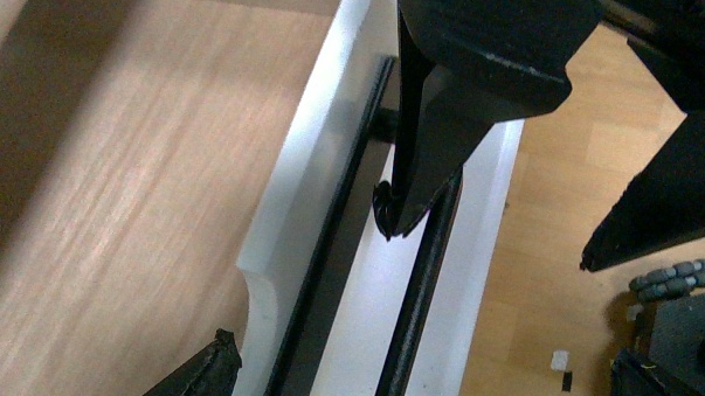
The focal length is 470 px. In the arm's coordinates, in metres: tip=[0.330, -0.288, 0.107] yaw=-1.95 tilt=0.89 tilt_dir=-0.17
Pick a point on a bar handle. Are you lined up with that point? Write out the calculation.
Bar handle: at (403, 344)
Where the gripper would land, going straight down: (429, 356)
Offset right in the picture ≈ -0.006 m
Offset up in the picture ≈ 0.003 m
Picture right, in the arm's axes = (cos(yaw), sin(yaw)) = (cos(-1.95), sin(-1.95)) = (-0.370, -0.929)
Picture up, in the arm's axes = (-sin(yaw), cos(yaw)) = (0.929, -0.370)
Move = offset right · picture right + offset up · picture up = -0.006 · (-0.370, -0.929) + 0.003 · (0.929, -0.370) = (0.005, 0.004) m
New position = tip + move = (0.330, -0.288) + (0.005, 0.004) = (0.335, -0.284) m
Length of the move = √(0.005² + 0.004²) = 0.006 m
Lined up (within 0.02 m)? 0.006 < 0.02, so yes
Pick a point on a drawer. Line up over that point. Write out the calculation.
Drawer: at (139, 190)
Where the gripper would land, going straight down: (429, 356)
Offset right in the picture ≈ -0.163 m
Offset up in the picture ≈ 0.095 m
Picture right, in the arm's axes = (cos(yaw), sin(yaw)) = (cos(-1.95), sin(-1.95)) = (-0.370, -0.929)
Picture up, in the arm's axes = (-sin(yaw), cos(yaw)) = (0.929, -0.370)
Move = offset right · picture right + offset up · picture up = -0.163 · (-0.370, -0.929) + 0.095 · (0.929, -0.370) = (0.149, 0.116) m
New position = tip + move = (0.330, -0.288) + (0.149, 0.116) = (0.479, -0.172) m
Length of the move = √(0.149² + 0.116²) = 0.189 m
Lined up before moving (within 0.02 m)? 0.189 ≥ 0.02, so no
